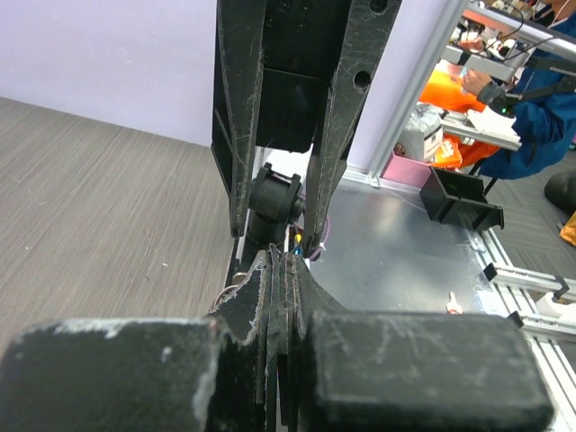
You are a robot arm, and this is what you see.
Which has the lower depth value, the surface at [517, 261] or the surface at [151, 193]?

The surface at [151, 193].

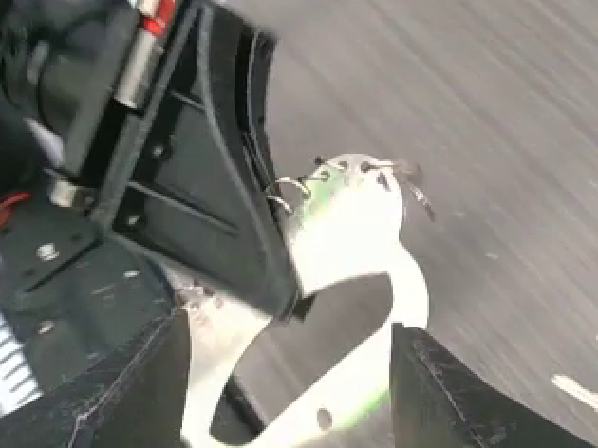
Which has the lower depth value, the surface at [230, 272] or the surface at [40, 215]?

The surface at [230, 272].

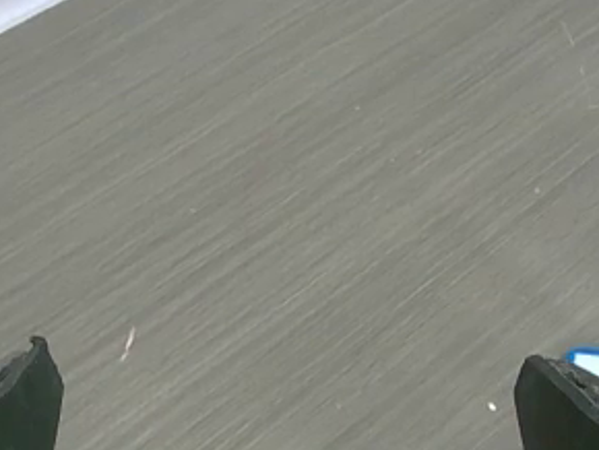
Which has the lower depth value, the surface at [253, 302] or the surface at [36, 69]?

The surface at [253, 302].

